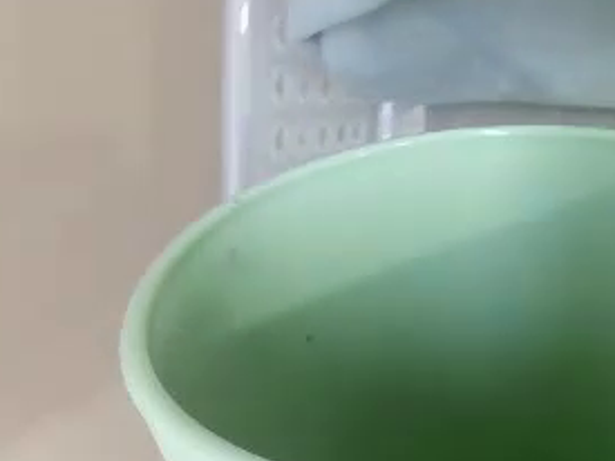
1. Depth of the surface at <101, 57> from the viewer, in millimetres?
The surface at <101, 57> appears at a camera distance of 264mm.
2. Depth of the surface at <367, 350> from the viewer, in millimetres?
The surface at <367, 350> appears at a camera distance of 134mm.
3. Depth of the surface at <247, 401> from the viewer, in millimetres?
The surface at <247, 401> appears at a camera distance of 115mm.
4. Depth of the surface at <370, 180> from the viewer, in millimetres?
The surface at <370, 180> appears at a camera distance of 128mm.
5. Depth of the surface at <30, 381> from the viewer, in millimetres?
The surface at <30, 381> appears at a camera distance of 297mm.
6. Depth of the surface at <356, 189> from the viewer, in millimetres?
The surface at <356, 189> appears at a camera distance of 128mm.
